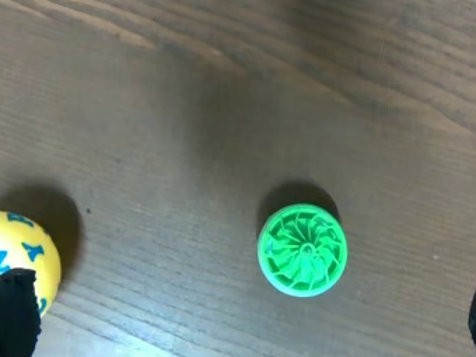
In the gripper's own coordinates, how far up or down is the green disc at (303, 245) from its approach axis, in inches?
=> 3.8 down
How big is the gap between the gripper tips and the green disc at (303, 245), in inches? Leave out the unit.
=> 6.6
